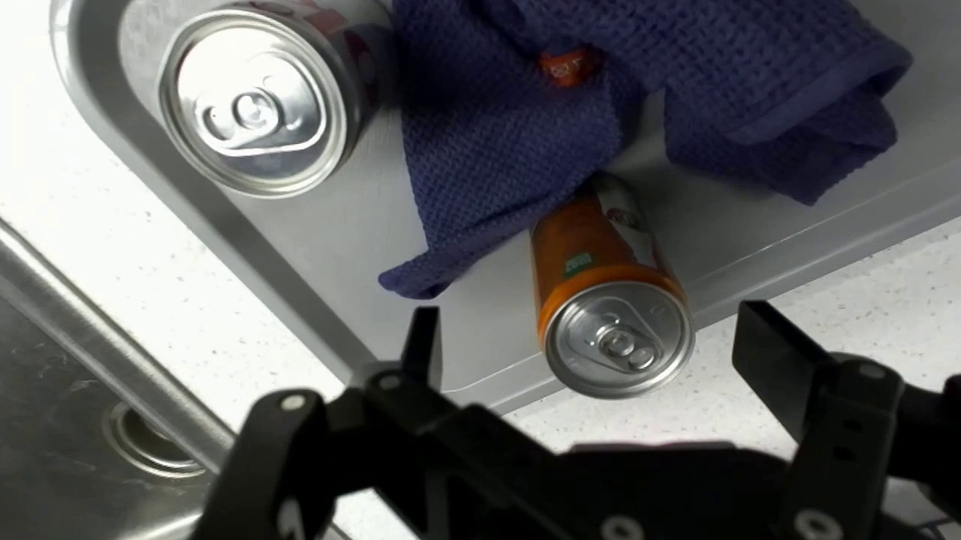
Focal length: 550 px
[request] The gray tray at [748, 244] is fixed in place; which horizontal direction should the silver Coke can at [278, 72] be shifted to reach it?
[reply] right
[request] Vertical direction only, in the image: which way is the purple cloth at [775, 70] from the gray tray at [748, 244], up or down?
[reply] up
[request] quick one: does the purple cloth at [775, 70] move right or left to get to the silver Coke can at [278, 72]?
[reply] left
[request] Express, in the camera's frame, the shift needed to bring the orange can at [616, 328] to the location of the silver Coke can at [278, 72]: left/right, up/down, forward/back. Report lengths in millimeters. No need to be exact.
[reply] left by 104, up by 77, back by 41
